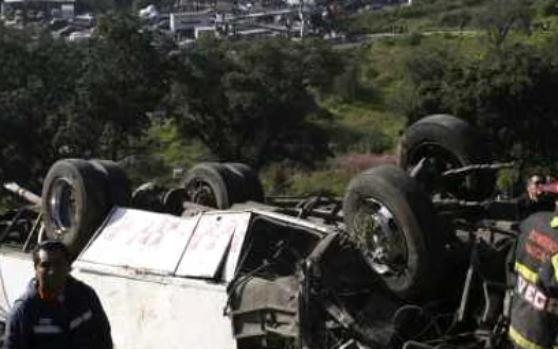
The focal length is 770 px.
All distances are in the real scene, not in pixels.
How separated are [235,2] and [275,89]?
59994 millimetres

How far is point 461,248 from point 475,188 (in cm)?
107

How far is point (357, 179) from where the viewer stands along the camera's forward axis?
4.79 m

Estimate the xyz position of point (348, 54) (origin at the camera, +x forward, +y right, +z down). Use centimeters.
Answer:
(4138, 366, -638)

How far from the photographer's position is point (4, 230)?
648cm

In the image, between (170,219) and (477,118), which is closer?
(170,219)

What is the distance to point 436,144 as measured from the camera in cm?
587

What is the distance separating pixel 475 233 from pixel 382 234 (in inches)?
23.3

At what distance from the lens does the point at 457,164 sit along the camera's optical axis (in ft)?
19.2

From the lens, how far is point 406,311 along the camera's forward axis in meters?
4.55

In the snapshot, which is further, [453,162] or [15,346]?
[453,162]

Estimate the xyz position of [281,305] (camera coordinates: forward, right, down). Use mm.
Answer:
(4691, 13, 808)

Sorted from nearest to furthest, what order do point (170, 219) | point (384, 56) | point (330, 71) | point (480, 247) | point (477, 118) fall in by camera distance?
point (480, 247) → point (170, 219) → point (477, 118) → point (330, 71) → point (384, 56)

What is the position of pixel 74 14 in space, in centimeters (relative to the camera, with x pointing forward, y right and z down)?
(6719, -1779, -1389)

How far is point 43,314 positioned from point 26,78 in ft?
66.8

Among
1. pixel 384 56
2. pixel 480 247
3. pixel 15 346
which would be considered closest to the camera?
pixel 15 346

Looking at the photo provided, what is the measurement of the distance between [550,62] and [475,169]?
15.4 meters

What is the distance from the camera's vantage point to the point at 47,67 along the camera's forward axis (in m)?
22.2

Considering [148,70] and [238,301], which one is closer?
[238,301]

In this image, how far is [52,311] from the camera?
3.14 m

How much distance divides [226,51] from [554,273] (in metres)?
21.3

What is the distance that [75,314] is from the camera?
3181mm

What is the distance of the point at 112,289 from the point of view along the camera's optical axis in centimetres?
531
